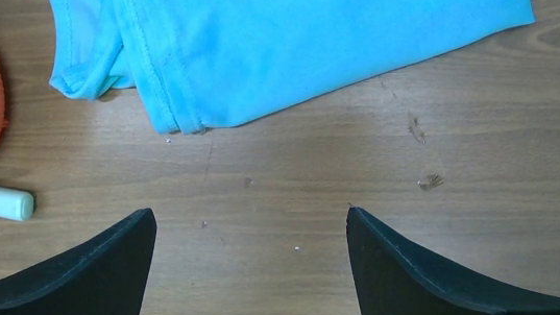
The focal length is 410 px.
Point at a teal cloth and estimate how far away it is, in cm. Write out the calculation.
Location: (284, 5)
Edge pixels: (54, 22), (532, 22)
Size in pixels = 532 − 54 = 478 px
Real size ≈ 32.9 cm
Distance from the camera = focal length × real size ÷ size in pixels = 410 × 32.9 ÷ 478 = 28.2 cm
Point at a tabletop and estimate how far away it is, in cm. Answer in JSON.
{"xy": [274, 267], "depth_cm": 30.0}
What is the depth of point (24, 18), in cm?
32.1
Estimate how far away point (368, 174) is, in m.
0.280
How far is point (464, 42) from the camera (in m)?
0.249
